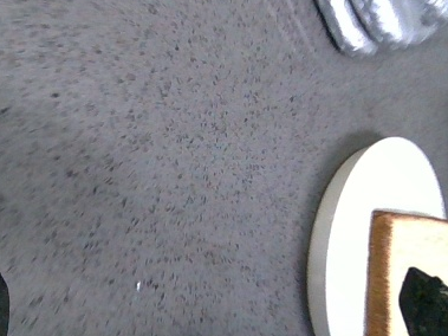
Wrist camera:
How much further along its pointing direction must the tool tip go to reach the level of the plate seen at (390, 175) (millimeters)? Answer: 245 mm
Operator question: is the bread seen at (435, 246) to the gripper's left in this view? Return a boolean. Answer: false
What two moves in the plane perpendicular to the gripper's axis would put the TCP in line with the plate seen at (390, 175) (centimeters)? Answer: 17.2 cm right, then 9.9 cm down
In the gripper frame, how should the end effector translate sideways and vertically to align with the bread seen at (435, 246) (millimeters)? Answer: 195 mm right, then 134 mm down
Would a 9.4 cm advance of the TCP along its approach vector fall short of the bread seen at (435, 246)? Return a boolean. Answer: true
